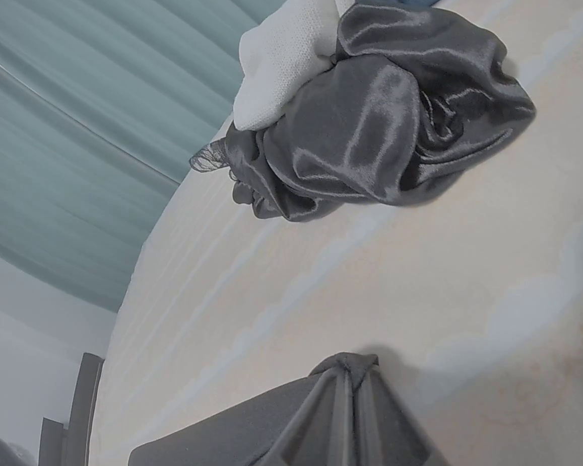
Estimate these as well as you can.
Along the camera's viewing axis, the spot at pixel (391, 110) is 4.0in out.
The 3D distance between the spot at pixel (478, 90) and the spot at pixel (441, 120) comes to 0.8in.
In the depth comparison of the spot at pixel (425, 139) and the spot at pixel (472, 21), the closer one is the spot at pixel (425, 139).
